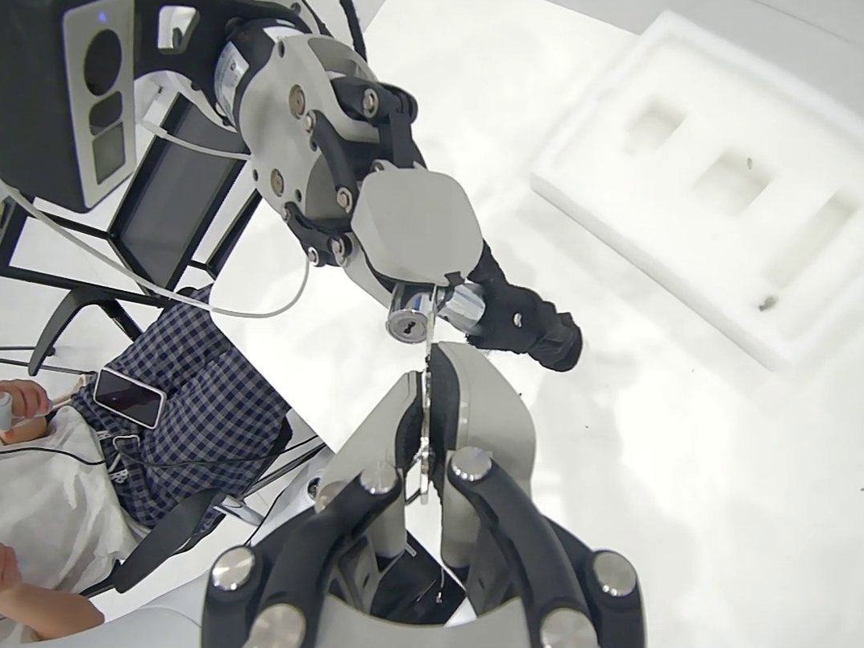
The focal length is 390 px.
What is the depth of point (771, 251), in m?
0.316
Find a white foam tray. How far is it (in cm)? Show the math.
Pixel: (741, 201)
Edges: (661, 283), (810, 87)
Size in the image = √((810 − 661)² + (283 − 87)²) = 246 px
Actual size ≈ 21.4 cm
Depth = focal length × actual size ÷ size in the image = 390 × 21.4 ÷ 246 = 33.9 cm
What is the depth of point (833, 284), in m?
0.296
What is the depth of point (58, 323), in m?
0.775
